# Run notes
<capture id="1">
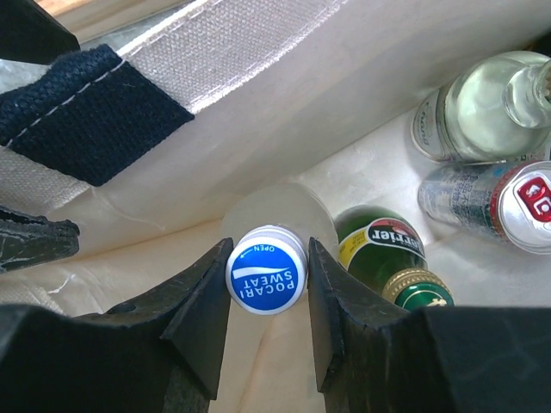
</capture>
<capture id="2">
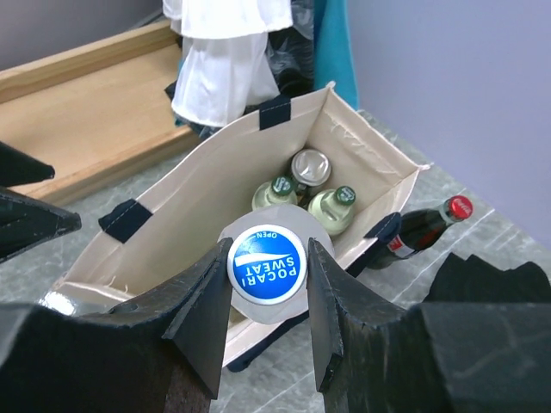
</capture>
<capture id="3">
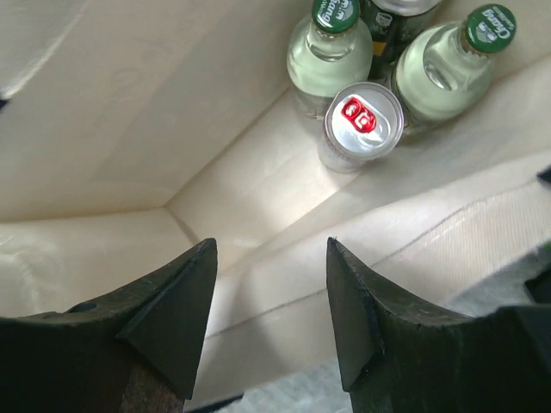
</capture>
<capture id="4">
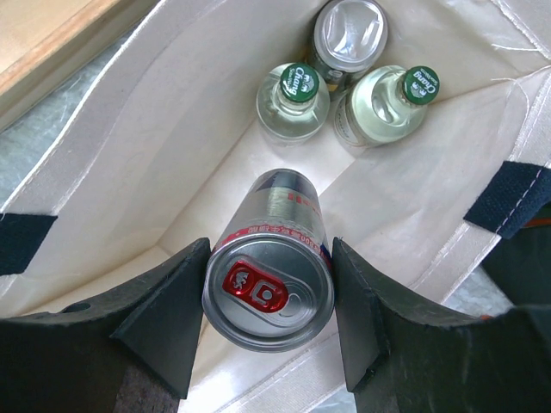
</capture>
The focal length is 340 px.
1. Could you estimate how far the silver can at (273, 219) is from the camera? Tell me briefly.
That's 13.0 cm.
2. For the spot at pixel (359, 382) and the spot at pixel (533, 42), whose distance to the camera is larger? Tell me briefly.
It would be the spot at pixel (533, 42).
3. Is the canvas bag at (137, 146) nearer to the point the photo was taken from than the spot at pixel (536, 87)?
no
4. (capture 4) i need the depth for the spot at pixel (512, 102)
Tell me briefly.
Maybe 18.8 cm.
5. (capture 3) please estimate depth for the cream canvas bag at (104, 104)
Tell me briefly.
Its depth is about 18.8 cm.
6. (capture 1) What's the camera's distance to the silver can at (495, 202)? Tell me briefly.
18.7 cm.
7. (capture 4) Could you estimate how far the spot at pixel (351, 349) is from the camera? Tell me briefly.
10.1 cm from the camera.
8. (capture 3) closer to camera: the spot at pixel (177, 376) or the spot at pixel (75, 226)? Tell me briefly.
the spot at pixel (177, 376)
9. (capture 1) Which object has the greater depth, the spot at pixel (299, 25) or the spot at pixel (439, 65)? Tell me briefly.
The spot at pixel (439, 65) sits farther back.
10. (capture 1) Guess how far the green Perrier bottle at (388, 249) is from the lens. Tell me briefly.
Somewhere near 18.4 cm.
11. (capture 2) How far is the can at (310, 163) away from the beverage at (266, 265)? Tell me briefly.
Just about 35.6 cm.
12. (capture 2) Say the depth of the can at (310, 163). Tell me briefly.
Its depth is about 46.5 cm.
